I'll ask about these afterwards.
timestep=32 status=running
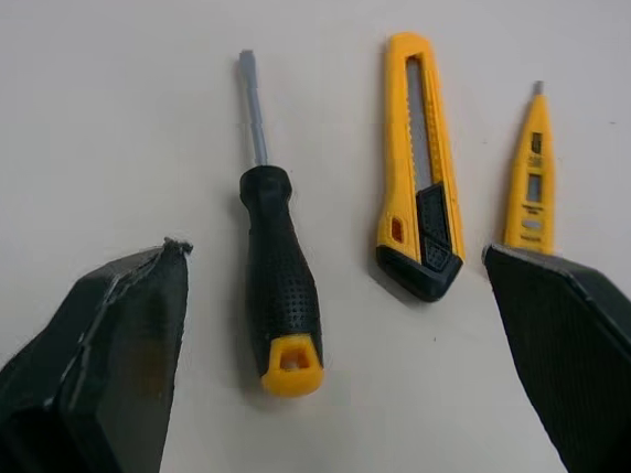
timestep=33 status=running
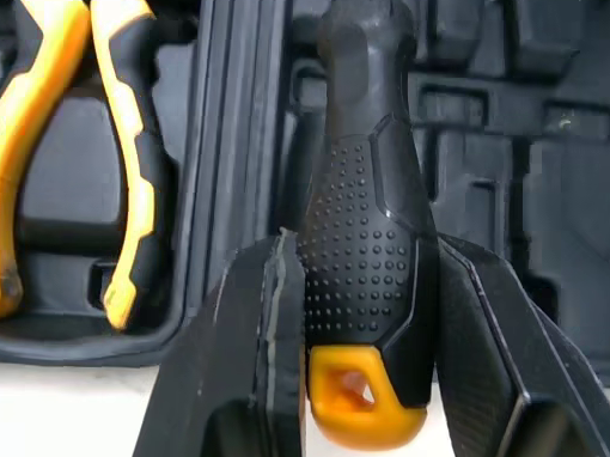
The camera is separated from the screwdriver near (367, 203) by 8.1 cm.
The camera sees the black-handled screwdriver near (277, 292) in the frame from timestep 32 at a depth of 14.2 cm.
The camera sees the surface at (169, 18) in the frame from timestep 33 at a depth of 15.0 cm.
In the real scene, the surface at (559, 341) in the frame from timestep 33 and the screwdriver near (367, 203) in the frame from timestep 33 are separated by 3.7 cm, point to point.
